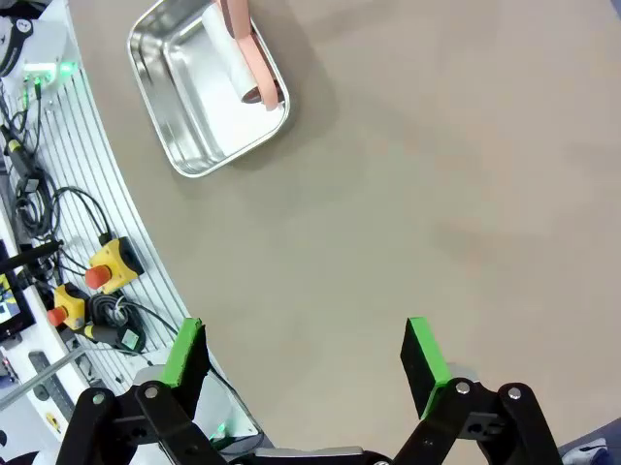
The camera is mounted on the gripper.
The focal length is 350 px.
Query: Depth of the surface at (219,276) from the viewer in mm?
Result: Around 388 mm.
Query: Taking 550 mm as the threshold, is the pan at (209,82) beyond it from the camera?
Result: Nope
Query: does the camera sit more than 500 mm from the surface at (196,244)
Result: Nope
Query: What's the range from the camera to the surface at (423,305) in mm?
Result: It's roughly 337 mm from the lens.
